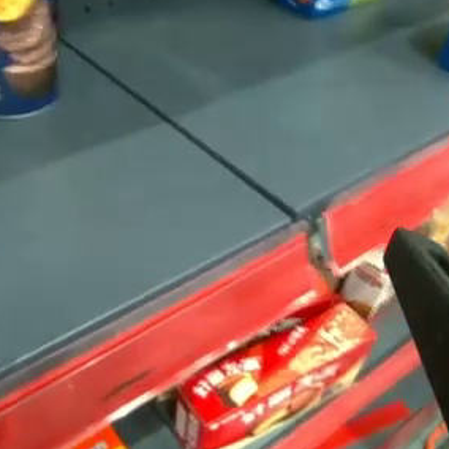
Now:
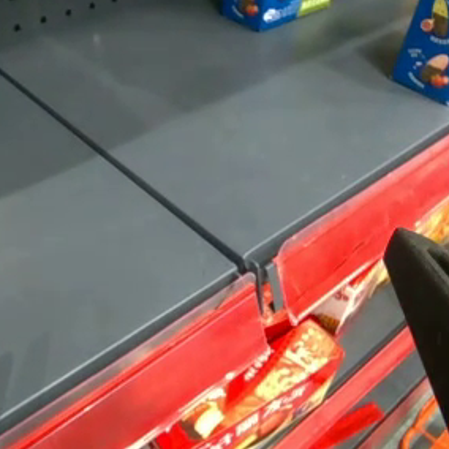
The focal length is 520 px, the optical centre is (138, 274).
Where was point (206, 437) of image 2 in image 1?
[240, 404]
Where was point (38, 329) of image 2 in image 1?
[114, 260]
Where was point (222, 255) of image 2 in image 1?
[275, 207]
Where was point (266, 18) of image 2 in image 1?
[318, 6]
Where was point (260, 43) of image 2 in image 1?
[312, 30]
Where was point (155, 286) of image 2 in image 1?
[217, 231]
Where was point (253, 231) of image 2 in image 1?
[305, 190]
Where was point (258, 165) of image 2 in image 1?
[310, 135]
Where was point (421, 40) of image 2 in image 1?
out of view
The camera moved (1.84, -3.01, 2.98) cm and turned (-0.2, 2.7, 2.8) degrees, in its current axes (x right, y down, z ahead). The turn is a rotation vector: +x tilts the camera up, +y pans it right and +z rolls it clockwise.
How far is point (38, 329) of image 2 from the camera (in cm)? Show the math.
Same point in image 1: (114, 260)
Lens distortion: small
Without the rotation = (114, 260) rotated by (0.2, -2.7, -2.8) degrees = (89, 260)
Shift in y = 260 - 329 = -69 px
Pixels from centre = 260 - 274 = -14 px
Depth = (focal length * move down - pixels from centre * move ahead) / shift = (520 * (-3.01) - (-14) * 2.98) / (-69) = (-1565.2 - (-41.72)) / (-69) = -1523.48 / (-69) = 22.1 cm
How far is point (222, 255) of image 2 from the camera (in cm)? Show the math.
Same point in image 1: (275, 207)
Lens distortion: small
Without the rotation = (275, 207) rotated by (0.2, -2.7, -2.8) degrees = (246, 200)
Shift in y = 200 - 255 = -55 px
Pixels from centre = 200 - 274 = -74 px
Depth = (focal length * move down - pixels from centre * move ahead) / shift = (520 * (-3.01) - (-74) * 2.98) / (-55) = (-1565.2 - (-220.52)) / (-55) = -1344.68 / (-55) = 24.4 cm
